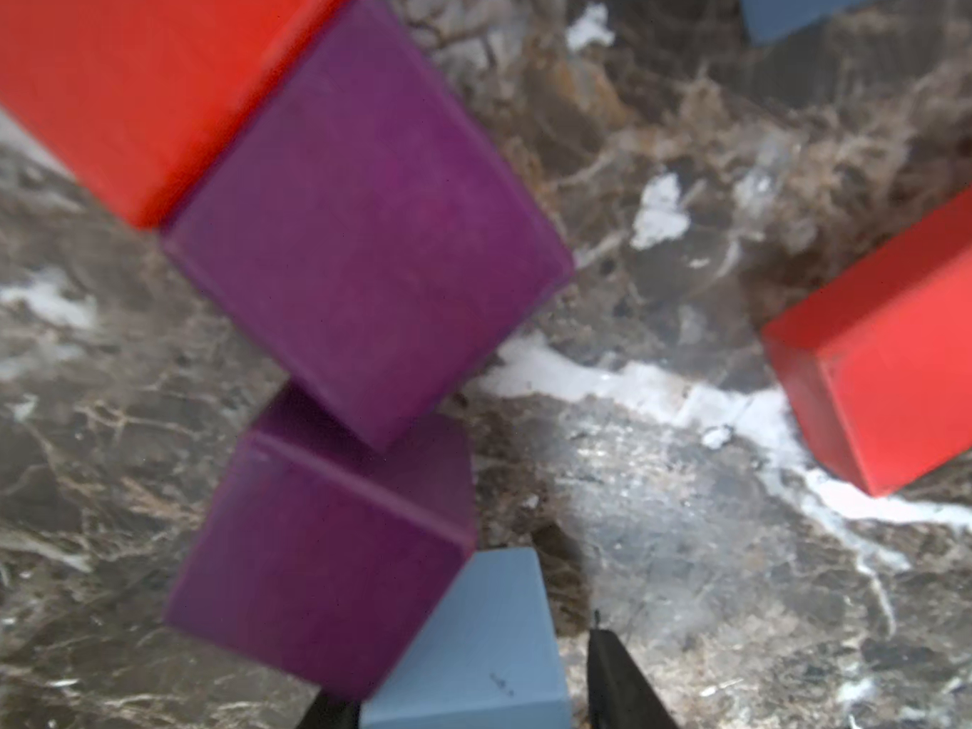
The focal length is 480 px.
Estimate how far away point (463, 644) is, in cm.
7.5
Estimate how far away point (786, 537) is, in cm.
9.7
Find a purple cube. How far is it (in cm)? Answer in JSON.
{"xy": [323, 568], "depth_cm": 5.6}
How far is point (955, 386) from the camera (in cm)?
7.0
